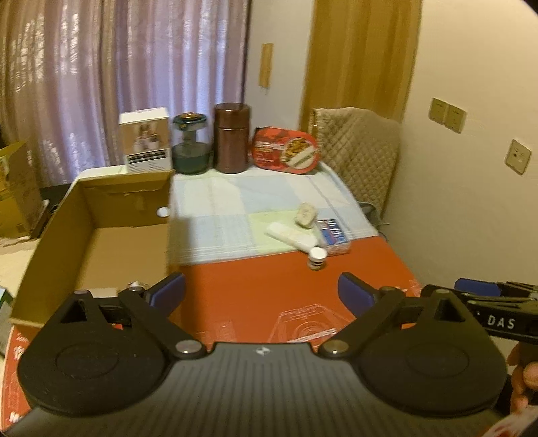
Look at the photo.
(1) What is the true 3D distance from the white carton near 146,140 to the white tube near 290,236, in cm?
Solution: About 43.1 cm
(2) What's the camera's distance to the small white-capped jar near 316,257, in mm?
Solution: About 436 mm
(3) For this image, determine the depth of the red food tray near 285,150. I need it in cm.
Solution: About 72.8 cm
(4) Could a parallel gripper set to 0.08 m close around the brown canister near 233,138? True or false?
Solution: False
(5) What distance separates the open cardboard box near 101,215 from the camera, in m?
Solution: About 0.458 m
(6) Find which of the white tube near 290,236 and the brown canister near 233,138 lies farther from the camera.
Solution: The brown canister
